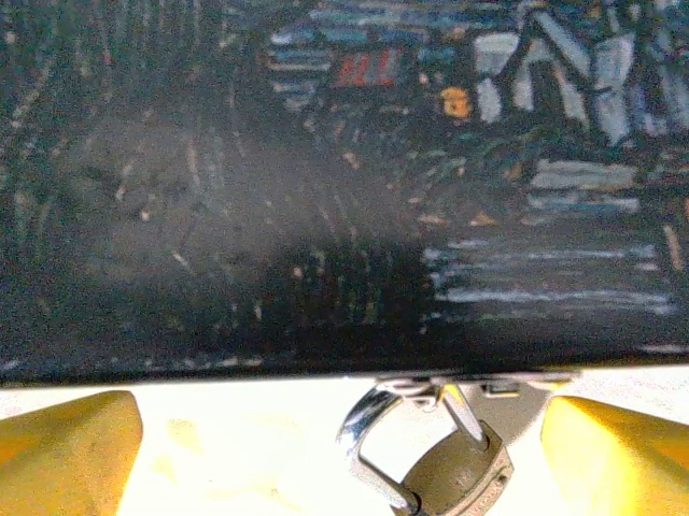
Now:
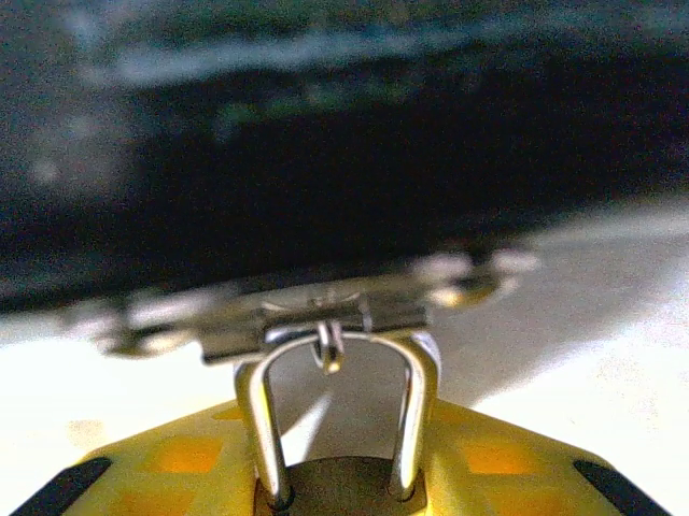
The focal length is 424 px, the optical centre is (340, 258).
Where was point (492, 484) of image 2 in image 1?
on the gripper
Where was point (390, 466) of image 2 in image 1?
moved
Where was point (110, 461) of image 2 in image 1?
on the gripper
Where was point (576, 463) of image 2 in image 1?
on the gripper
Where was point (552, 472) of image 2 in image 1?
on the gripper
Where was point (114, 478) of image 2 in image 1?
on the gripper
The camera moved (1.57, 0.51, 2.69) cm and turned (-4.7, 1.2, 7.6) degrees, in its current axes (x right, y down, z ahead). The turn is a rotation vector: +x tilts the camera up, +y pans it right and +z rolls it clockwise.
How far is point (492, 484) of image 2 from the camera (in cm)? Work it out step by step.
In image 1: it moves with the camera, so can't triangulate
Depth ≈ 6.0 cm
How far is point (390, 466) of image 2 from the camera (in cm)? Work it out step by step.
In image 1: it moved, so can't triangulate
Depth ≈ 7.9 cm
